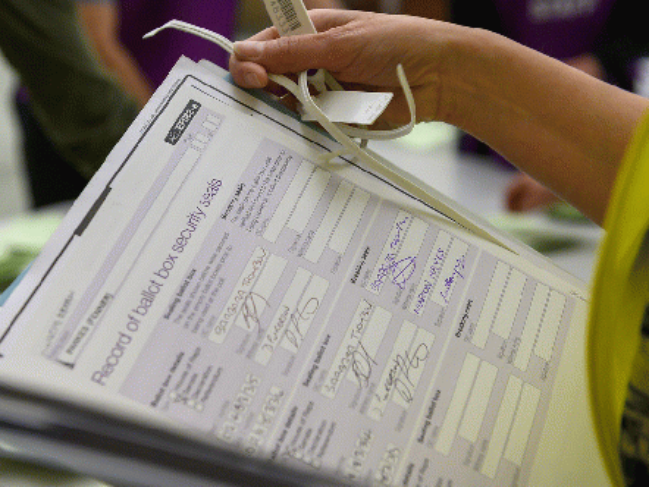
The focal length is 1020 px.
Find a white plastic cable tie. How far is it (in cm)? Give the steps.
Pixel: (347, 129)
Endpoints: (171, 21), (508, 247)
Span in the image = √((508 - 171)² + (247 - 21)²) = 406 px
True span ≈ 24.0 cm
Depth = focal length × true span / span in the image = 1020 × 24.0 / 406 = 60.3 cm
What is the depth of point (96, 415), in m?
0.403
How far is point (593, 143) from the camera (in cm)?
61.2
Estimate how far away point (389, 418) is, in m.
0.541
